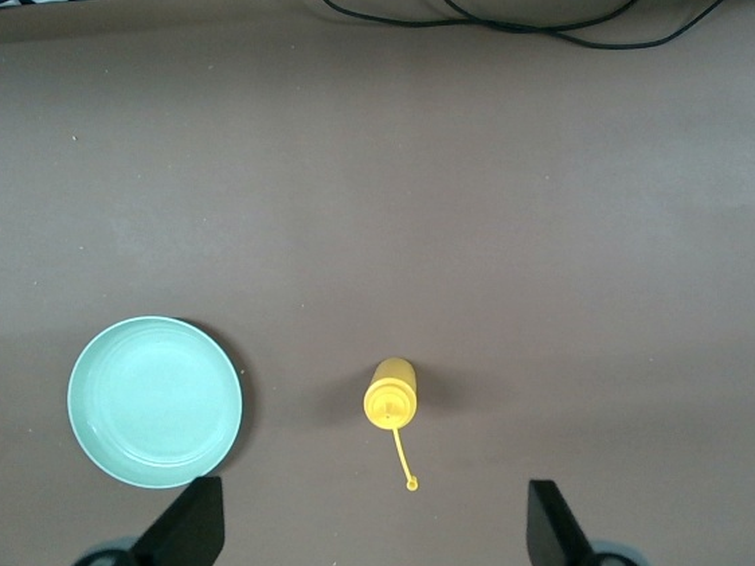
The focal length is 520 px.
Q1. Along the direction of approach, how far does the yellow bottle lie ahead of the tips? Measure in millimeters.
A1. 291 mm

